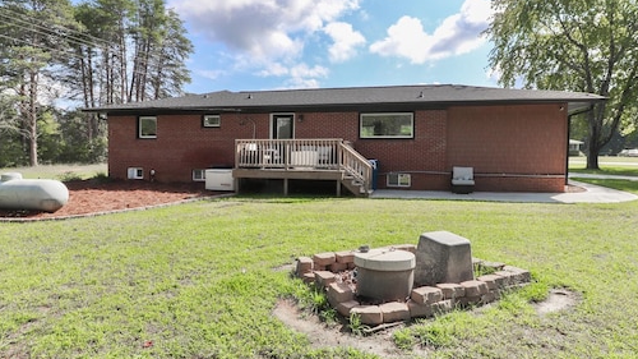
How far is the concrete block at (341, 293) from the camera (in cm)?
311.3
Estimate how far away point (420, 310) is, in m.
2.953
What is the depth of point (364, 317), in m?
2.799
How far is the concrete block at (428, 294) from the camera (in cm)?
300.6
